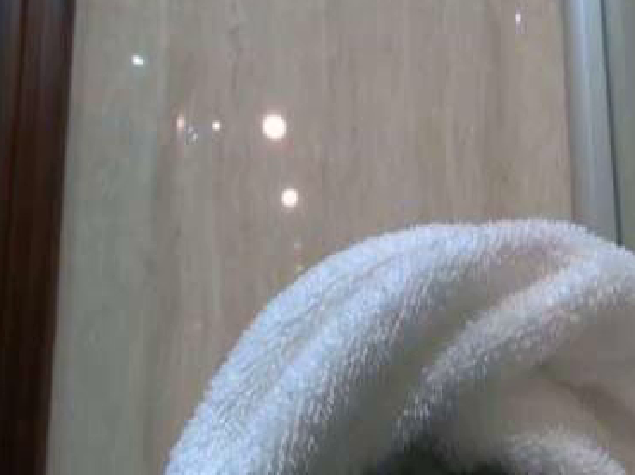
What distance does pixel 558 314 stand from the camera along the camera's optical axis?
0.14 metres

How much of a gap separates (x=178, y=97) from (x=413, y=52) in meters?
0.23

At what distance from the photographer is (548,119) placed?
0.56 metres

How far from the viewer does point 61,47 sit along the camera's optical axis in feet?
1.85

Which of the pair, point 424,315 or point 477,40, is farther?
point 477,40

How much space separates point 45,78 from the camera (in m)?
0.56

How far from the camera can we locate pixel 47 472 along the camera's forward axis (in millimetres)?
503

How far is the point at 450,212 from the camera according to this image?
54.0cm

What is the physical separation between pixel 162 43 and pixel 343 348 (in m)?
0.50

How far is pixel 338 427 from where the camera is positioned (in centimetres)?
12.4

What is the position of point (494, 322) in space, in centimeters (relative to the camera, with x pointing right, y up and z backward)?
(4.4, -1.6, -13.5)

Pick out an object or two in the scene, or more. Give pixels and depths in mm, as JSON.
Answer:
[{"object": "towel", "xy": [474, 369], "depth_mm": 132}]

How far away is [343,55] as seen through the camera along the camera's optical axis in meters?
0.58

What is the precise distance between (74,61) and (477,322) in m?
0.53

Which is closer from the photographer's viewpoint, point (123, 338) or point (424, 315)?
point (424, 315)

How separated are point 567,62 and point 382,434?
0.53 m

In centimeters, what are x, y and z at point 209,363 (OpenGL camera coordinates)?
(-9.5, -8.5, -51.7)
